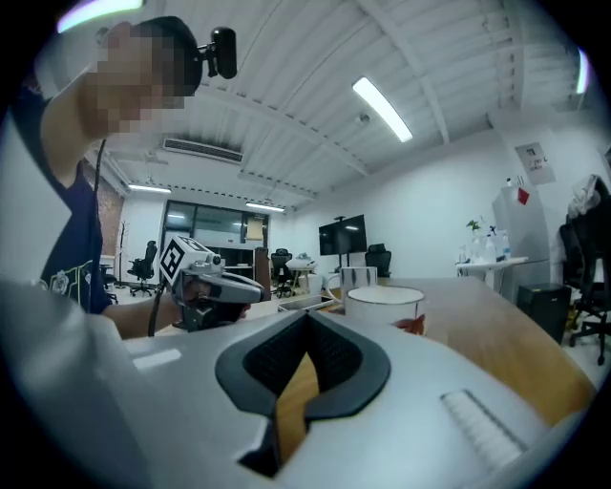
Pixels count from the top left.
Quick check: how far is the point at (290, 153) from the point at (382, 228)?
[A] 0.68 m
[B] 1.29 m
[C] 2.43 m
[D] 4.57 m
C
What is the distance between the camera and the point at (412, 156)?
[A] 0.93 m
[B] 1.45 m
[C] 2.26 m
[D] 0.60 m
C
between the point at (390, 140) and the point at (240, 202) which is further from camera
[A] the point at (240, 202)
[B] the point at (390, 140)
A
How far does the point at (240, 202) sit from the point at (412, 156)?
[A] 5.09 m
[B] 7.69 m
A
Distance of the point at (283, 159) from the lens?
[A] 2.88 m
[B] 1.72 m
A
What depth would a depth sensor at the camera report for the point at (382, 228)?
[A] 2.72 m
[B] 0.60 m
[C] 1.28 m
A
